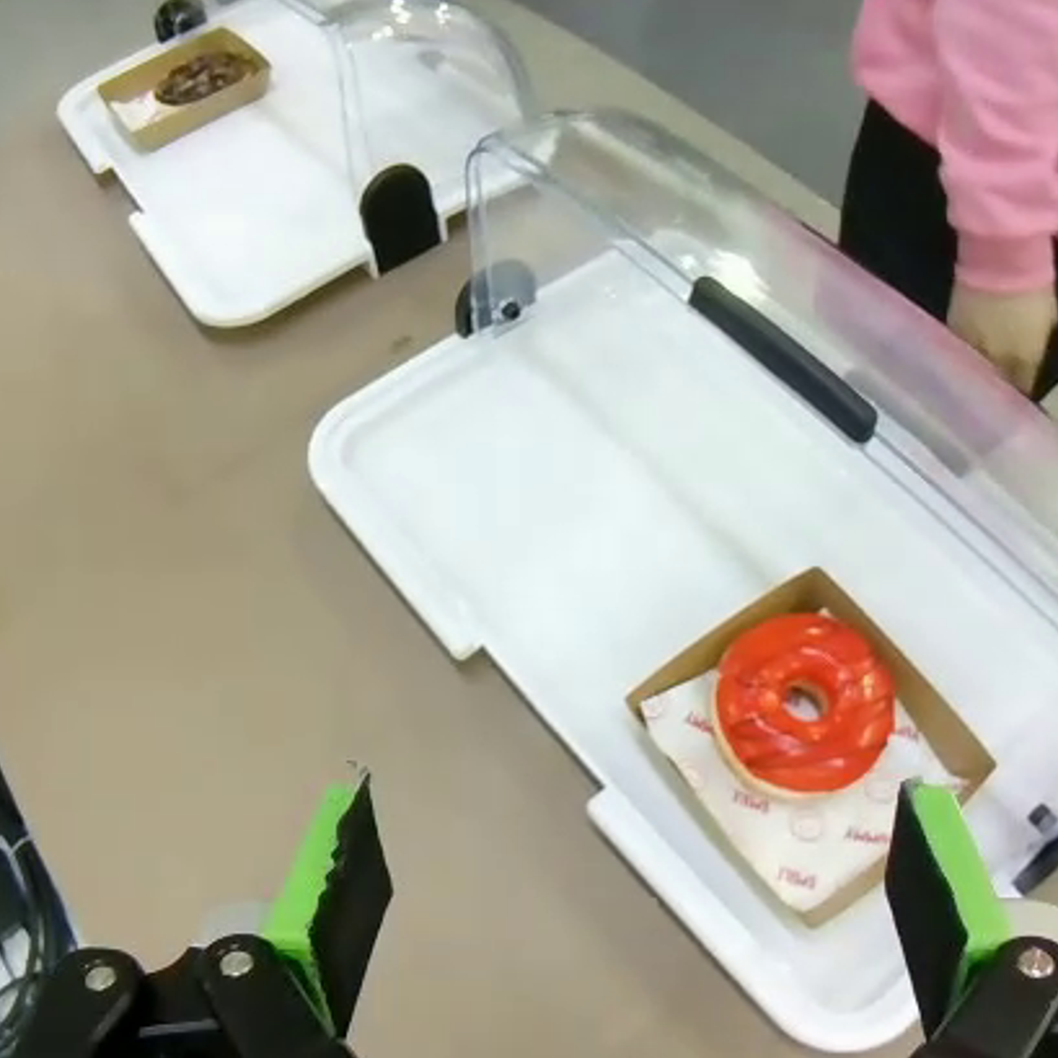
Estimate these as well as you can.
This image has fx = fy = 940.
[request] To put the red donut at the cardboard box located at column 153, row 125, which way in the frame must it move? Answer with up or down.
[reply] Up
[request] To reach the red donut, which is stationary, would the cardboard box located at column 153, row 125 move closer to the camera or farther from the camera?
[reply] Closer
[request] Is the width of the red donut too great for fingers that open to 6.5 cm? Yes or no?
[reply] Yes
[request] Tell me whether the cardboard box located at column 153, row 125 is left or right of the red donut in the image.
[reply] Left
